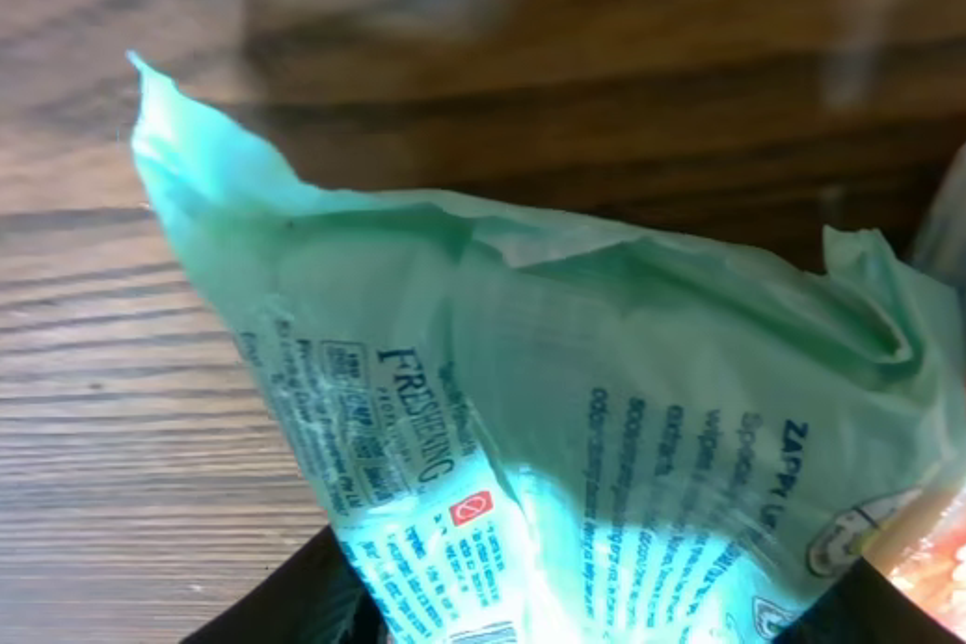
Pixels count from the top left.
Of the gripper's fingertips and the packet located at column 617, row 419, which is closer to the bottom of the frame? The gripper's fingertips
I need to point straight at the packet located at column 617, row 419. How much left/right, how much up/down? Right 0.6 centimetres, then up 3.6 centimetres
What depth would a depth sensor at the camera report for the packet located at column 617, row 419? About 6.0 centimetres
